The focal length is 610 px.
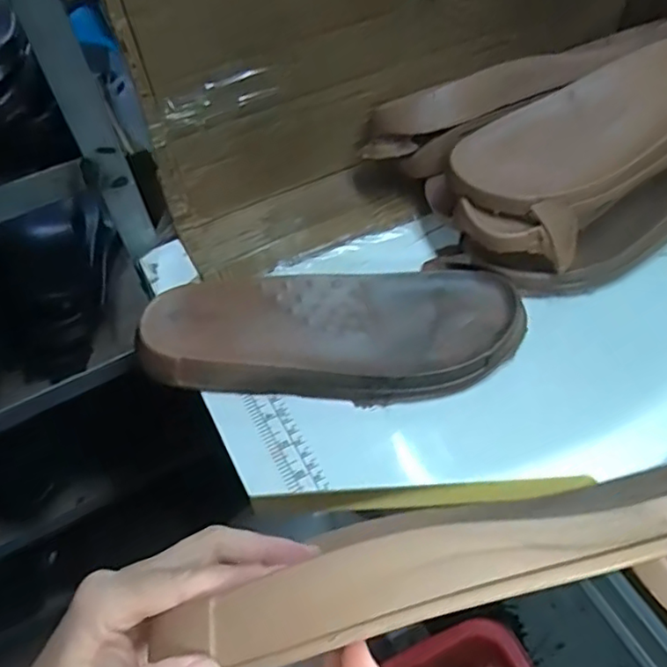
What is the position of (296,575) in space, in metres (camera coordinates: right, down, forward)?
(-0.015, 0.096, 0.245)

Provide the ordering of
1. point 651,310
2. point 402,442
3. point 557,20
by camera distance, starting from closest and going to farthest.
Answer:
point 402,442, point 651,310, point 557,20

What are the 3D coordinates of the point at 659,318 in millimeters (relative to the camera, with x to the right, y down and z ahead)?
(260, -12, 489)

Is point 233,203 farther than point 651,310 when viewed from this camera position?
Yes

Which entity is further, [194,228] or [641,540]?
[194,228]

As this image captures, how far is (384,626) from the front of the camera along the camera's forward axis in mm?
233

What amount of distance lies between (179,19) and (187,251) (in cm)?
18.3

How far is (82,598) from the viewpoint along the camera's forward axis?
265mm

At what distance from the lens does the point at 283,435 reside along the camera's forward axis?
438 millimetres

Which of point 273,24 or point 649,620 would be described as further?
point 649,620

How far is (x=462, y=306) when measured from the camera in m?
0.477

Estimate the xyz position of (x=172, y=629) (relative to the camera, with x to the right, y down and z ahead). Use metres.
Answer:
(-0.065, 0.121, 0.251)

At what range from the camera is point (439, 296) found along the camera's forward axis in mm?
483

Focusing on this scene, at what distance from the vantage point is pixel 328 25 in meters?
0.517

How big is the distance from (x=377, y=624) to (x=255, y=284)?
0.300 m

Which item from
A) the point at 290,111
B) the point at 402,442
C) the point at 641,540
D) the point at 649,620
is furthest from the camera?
the point at 649,620

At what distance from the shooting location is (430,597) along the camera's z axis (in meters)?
0.231

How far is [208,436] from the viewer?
2.542 ft

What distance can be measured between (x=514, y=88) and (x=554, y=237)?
5.74 inches

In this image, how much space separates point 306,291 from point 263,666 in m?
0.288

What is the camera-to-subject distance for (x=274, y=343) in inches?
17.86

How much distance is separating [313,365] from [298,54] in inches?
10.65

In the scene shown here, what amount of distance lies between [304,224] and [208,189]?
0.090 meters
